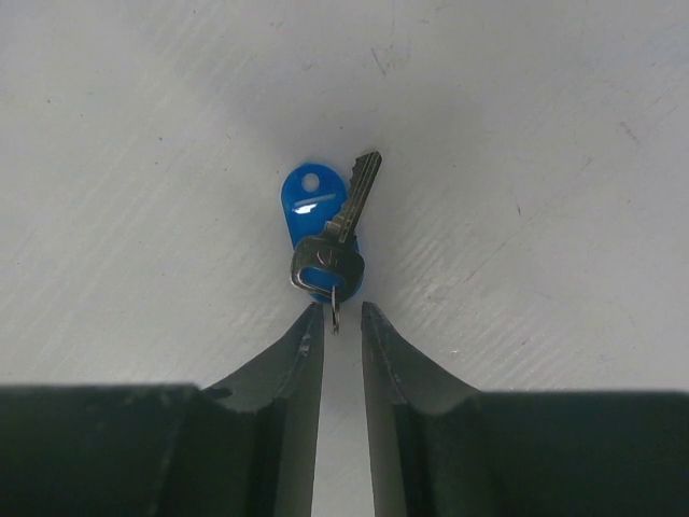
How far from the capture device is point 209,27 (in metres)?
0.133

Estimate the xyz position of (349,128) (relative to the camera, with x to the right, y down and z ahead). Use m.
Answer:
(0.001, -0.045, 0.139)

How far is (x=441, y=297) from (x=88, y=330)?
130mm

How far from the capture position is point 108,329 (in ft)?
0.505

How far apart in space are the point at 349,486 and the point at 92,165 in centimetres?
15.4

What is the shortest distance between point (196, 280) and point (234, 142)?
0.050 m

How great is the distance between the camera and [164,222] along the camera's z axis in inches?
5.73

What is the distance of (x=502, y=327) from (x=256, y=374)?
10.1 cm

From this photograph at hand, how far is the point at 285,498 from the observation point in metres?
0.068

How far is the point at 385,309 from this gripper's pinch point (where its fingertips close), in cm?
1.6

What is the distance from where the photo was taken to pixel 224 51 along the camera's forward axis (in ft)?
0.440

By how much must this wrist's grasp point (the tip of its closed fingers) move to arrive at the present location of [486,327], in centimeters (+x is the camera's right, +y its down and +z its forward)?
(5.2, 0.6, 0.3)

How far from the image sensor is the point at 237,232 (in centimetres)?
14.6

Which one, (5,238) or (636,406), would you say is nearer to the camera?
(636,406)

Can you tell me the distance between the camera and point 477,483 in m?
0.031

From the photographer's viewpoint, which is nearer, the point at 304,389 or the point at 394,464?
the point at 394,464

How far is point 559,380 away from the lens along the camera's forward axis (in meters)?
0.157

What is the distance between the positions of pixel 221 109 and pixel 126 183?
0.042m

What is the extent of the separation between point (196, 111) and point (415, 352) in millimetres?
104

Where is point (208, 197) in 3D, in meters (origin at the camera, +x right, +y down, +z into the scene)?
(-0.047, -0.023, 0.144)

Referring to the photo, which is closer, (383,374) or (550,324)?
(383,374)

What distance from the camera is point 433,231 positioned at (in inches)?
5.73

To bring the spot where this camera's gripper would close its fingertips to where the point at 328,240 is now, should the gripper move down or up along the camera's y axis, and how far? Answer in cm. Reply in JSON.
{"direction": "up", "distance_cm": 2.6}

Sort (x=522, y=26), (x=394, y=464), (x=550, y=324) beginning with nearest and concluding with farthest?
(x=394, y=464), (x=522, y=26), (x=550, y=324)

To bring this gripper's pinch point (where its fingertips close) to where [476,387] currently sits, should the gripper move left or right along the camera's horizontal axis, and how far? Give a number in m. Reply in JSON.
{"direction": "right", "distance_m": 0.051}

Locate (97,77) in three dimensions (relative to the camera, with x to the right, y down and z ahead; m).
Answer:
(-0.081, -0.061, 0.136)

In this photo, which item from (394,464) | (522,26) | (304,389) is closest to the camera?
(394,464)
